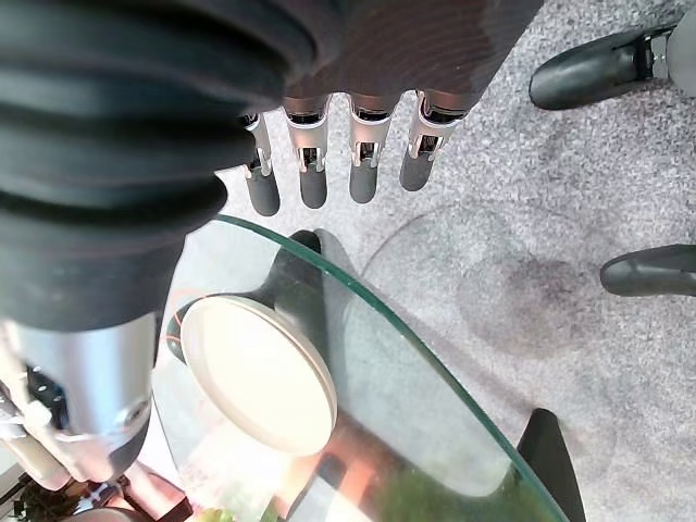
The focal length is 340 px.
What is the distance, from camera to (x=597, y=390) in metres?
0.632

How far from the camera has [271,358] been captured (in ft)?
1.084

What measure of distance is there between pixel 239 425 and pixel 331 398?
161 mm

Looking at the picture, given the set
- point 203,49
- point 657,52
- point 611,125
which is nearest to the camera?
point 203,49

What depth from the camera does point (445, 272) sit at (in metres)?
0.666

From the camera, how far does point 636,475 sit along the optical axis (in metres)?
0.676

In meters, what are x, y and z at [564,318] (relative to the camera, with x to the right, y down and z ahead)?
(0.403, 0.066, 0.598)

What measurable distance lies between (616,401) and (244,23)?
82.5cm

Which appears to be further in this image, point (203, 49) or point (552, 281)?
point (552, 281)

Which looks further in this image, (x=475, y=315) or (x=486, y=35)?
(x=475, y=315)

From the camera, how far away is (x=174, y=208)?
50 mm

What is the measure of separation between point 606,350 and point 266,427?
581mm

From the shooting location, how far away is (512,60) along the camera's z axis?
1.533 feet

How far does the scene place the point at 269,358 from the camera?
0.333 metres

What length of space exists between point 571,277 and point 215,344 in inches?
21.85

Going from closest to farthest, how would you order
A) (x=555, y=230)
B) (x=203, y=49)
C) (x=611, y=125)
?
(x=203, y=49) < (x=611, y=125) < (x=555, y=230)

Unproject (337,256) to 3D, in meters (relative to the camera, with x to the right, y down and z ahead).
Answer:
(0.012, -0.054, 0.780)

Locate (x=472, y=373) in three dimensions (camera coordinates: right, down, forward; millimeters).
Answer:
(307, 205, 754)

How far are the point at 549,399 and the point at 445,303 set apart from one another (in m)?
0.277

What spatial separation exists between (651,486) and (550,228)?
580mm

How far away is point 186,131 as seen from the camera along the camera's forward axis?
47mm

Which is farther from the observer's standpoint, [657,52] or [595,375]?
[595,375]

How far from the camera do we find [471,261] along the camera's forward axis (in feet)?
2.070
